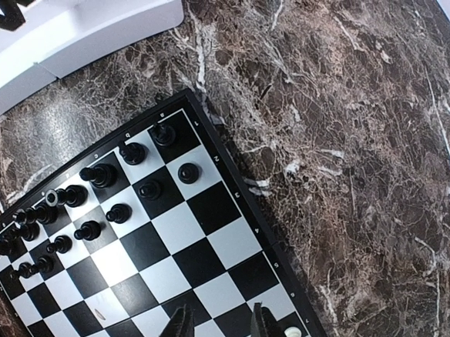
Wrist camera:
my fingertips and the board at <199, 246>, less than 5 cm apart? no
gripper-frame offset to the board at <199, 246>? 1.8 cm to the left, then 4.2 cm down, then 9.8 cm forward
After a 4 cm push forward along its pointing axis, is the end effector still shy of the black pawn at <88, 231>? yes
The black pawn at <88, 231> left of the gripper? yes
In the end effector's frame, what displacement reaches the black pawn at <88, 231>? 10.6 cm to the left, then 2.7 cm down, then 9.2 cm forward
